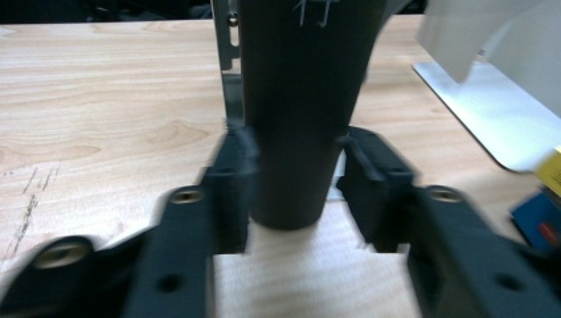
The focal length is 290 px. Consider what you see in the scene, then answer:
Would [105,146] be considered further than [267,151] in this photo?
Yes

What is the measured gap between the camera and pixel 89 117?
191mm

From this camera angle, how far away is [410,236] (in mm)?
78

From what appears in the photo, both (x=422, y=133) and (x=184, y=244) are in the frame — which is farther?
(x=422, y=133)

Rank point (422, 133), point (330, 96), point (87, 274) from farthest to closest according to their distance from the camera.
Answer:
point (422, 133) → point (330, 96) → point (87, 274)

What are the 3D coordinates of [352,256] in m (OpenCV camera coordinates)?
(0.035, 0.047, 0.138)

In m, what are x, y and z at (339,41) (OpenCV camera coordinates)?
(0.017, -0.032, 0.079)

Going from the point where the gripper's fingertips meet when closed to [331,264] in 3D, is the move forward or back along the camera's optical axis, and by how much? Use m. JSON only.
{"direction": "forward", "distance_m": 0.022}

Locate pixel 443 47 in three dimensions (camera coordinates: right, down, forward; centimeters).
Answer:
(13.0, -8.8, 22.5)

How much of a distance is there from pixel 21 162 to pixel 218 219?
15.5 cm

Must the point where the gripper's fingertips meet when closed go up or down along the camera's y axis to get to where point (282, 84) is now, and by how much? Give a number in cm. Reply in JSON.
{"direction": "up", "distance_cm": 2.9}

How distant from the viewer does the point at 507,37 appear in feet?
0.848

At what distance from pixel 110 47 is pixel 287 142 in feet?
0.807

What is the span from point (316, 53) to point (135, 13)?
1920mm

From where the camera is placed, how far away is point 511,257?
0.055m

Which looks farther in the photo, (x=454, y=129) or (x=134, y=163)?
(x=454, y=129)

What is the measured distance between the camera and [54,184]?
15.3cm

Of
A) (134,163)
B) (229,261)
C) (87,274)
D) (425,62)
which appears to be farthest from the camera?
(425,62)

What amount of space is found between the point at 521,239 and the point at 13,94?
0.332 m

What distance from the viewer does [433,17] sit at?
234 mm

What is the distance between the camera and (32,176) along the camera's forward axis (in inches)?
6.12

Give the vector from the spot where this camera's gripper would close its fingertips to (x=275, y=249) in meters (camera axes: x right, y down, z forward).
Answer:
(-0.012, 0.037, 0.025)

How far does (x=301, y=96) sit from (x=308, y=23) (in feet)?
0.077

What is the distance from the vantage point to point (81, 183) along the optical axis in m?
0.155

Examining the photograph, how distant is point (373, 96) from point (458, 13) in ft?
0.268

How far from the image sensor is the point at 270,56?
8.2cm

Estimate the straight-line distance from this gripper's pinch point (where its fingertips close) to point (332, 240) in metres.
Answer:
0.048
